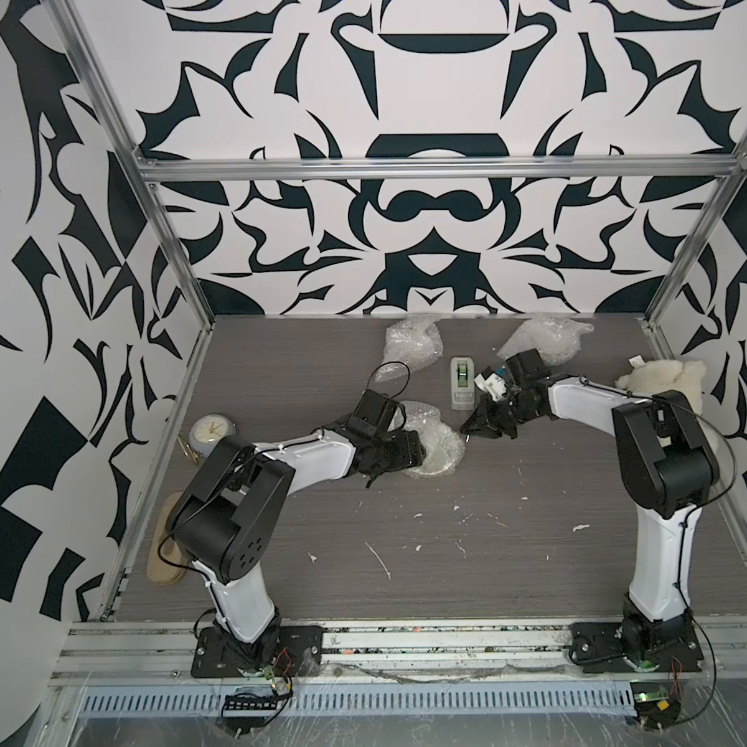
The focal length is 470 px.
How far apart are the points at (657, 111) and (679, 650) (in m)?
0.937
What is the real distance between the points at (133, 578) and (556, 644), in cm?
73.0
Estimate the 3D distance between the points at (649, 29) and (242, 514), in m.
0.960
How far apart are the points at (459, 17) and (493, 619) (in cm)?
98.9
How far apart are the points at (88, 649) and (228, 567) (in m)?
0.525
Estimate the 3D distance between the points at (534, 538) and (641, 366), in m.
0.439
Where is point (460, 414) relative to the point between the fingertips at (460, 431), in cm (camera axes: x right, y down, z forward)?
0.2, -3.1, 2.0
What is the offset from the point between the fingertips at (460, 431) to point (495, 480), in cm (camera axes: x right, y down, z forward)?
6.6, 9.3, -4.4
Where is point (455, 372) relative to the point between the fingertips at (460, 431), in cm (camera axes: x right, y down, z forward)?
-0.2, -12.0, 7.8
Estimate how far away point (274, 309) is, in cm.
126.4
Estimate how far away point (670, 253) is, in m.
1.133
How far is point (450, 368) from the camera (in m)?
1.072
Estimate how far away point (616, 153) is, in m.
0.947
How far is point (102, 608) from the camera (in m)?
0.837
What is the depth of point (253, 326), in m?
1.233
